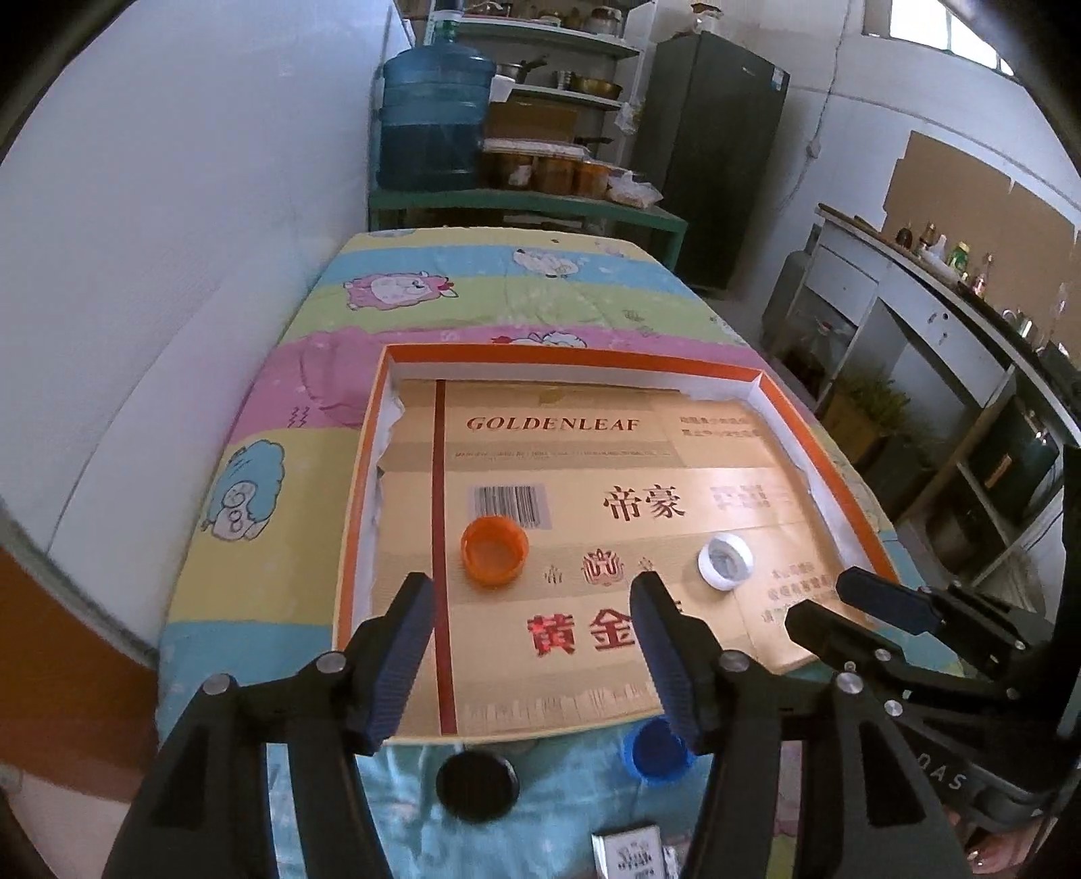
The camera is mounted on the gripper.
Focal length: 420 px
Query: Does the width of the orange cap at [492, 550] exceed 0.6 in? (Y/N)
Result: Y
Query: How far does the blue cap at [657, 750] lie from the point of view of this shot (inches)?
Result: The blue cap at [657, 750] sits 5.3 in from the camera.
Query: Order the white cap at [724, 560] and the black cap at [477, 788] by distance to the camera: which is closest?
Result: Of the white cap at [724, 560] and the black cap at [477, 788], the one in front from the camera's view is the black cap.
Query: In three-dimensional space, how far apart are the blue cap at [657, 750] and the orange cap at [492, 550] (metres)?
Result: The blue cap at [657, 750] and the orange cap at [492, 550] are 0.116 m apart.
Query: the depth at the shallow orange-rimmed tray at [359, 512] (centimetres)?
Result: In this image, the depth of the shallow orange-rimmed tray at [359, 512] is roughly 17.6 cm.
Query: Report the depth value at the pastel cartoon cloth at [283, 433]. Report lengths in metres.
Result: The pastel cartoon cloth at [283, 433] lies at roughly 0.230 m from the camera.
